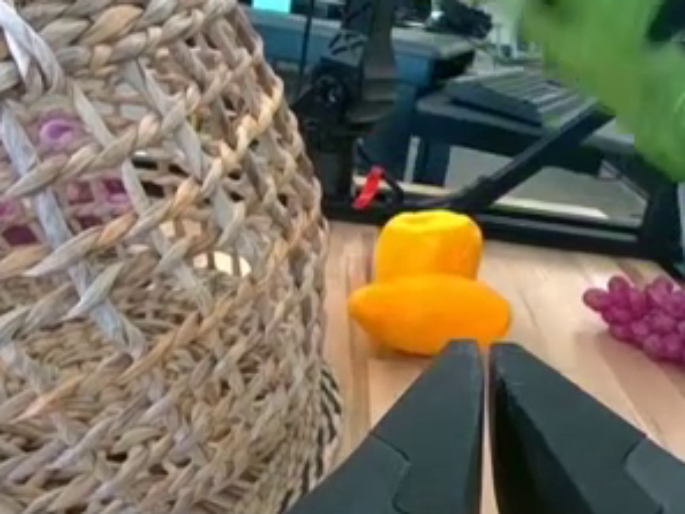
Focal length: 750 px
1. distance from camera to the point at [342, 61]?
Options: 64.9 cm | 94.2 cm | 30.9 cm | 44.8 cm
64.9 cm
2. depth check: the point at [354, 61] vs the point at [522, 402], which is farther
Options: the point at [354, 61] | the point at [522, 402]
the point at [354, 61]
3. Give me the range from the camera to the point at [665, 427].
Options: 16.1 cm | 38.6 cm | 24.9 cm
38.6 cm
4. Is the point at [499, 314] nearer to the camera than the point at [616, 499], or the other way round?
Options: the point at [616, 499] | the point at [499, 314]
the point at [616, 499]
